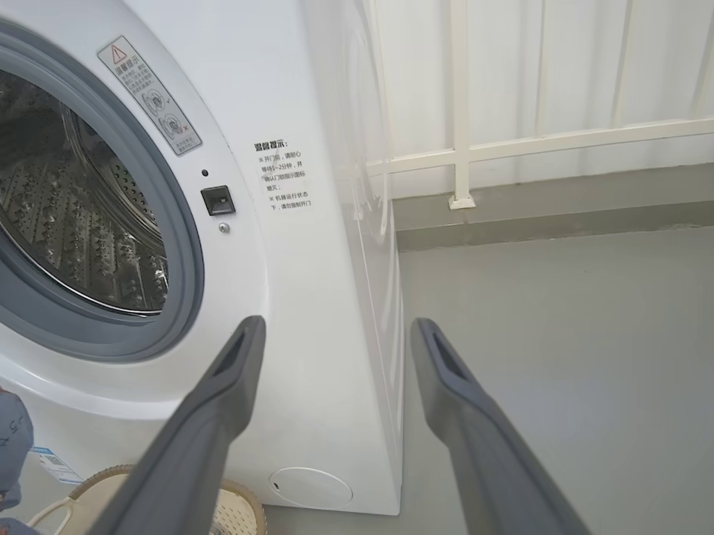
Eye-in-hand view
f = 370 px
depth of the spot at (362,168)
A rough figure will do. 12 inches
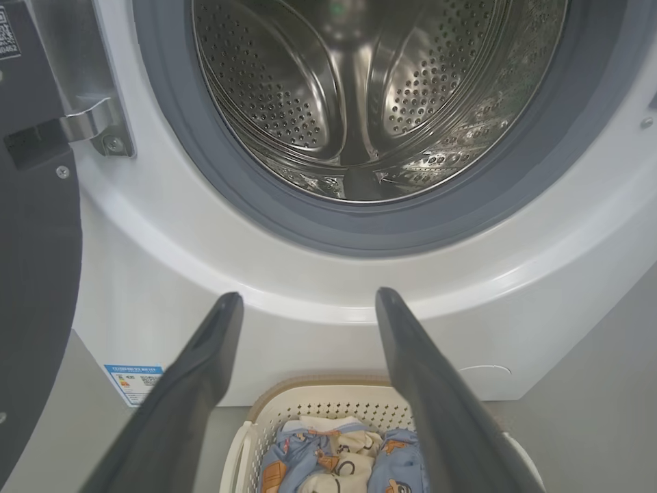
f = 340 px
depth of the spot at (392,446)
A rough figure will do. 16 inches
